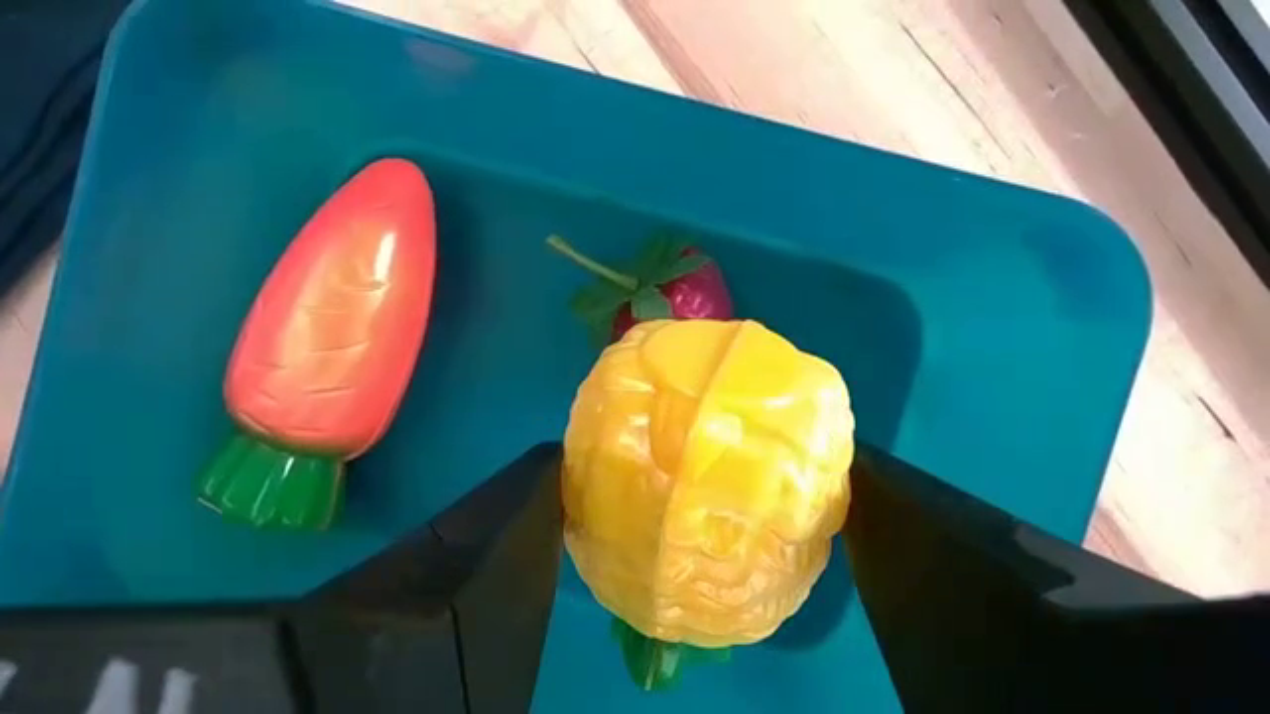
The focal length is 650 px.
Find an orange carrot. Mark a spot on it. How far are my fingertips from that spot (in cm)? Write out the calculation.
Where the fingertips would meet: pixel (709, 467), depth ~ 10.9 cm
Orange carrot: pixel (328, 338), depth ~ 14.3 cm
Ahead = object depth - fingertip depth = 14.3 - 10.9 = 3.4 cm
Right of the fingertips ~ -8.1 cm
Down from the fingertips ~ -2.3 cm
Distance = sqrt(ahead**2 + right**2 + down**2) = sqrt(3.4**2 + (-8.1)**2 + (-2.3)**2) = 9.1 cm
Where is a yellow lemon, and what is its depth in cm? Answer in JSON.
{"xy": [709, 486], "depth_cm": 8.7}
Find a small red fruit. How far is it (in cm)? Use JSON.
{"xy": [665, 290], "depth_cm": 13.9}
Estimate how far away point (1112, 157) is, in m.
0.172
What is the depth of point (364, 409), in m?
0.147
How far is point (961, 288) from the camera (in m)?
0.159
